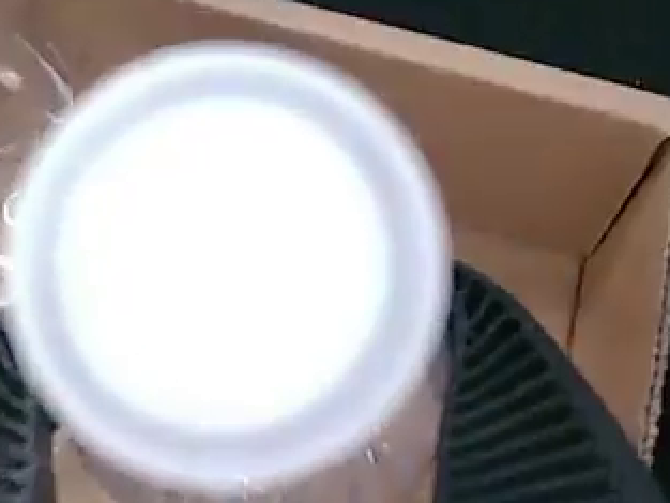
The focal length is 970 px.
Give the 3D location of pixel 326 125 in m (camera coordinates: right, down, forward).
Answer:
(-0.001, -0.013, 0.101)

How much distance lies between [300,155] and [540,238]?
0.337 ft

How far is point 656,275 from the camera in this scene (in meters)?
0.154

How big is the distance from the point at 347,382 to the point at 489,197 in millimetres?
94

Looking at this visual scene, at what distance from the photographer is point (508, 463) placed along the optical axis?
3.93 inches

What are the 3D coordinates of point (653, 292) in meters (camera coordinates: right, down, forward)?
(0.048, 0.006, 0.153)

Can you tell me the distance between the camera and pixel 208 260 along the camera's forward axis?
101 millimetres

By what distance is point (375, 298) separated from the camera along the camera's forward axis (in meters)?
0.102

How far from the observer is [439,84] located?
0.540 feet

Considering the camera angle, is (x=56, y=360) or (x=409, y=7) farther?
(x=409, y=7)

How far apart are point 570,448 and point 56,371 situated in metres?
0.052

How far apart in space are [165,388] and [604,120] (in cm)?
9.4

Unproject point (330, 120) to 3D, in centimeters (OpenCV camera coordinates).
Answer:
(0.0, -1.4, 10.1)

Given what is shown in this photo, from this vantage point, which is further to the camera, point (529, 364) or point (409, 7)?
point (409, 7)

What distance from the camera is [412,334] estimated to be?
4.03 inches

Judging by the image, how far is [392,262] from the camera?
0.334 feet

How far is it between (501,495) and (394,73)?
88 mm

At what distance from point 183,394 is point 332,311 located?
1.7 centimetres

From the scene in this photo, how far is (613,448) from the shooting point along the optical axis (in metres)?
0.100

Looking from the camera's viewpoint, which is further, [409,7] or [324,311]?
[409,7]

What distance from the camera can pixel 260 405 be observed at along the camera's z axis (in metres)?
0.100
